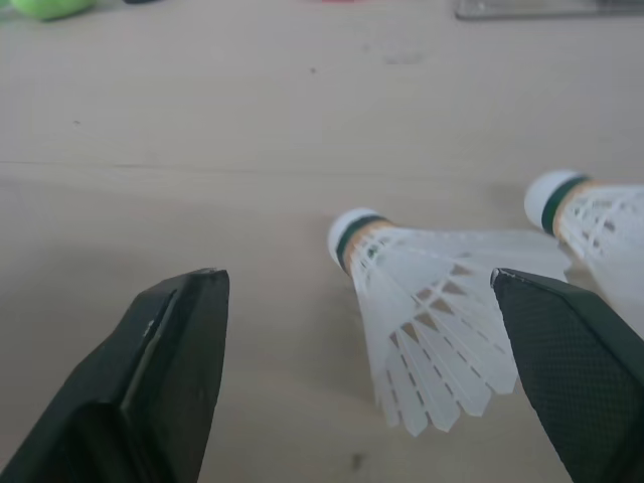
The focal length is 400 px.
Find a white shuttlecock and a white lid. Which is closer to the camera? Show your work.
White shuttlecock: at (439, 349), depth ≈ 13.5 cm
White lid: at (541, 188), depth ≈ 16.9 cm
Depths: 13.5 < 16.9
Closer to the camera: white shuttlecock
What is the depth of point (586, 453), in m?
0.068
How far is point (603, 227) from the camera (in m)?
0.147
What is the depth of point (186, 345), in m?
0.067
